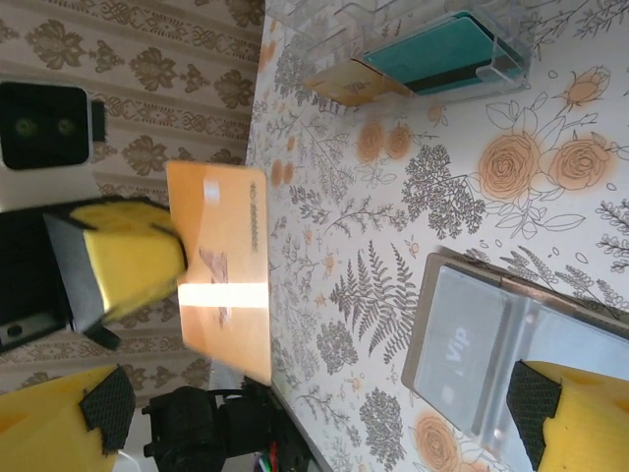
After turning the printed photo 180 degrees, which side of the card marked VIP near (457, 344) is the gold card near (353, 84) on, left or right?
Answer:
right
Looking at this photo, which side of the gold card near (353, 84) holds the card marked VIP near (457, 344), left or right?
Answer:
right
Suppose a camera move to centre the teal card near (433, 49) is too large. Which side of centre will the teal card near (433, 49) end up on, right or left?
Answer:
left
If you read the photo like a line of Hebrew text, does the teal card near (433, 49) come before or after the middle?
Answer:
before
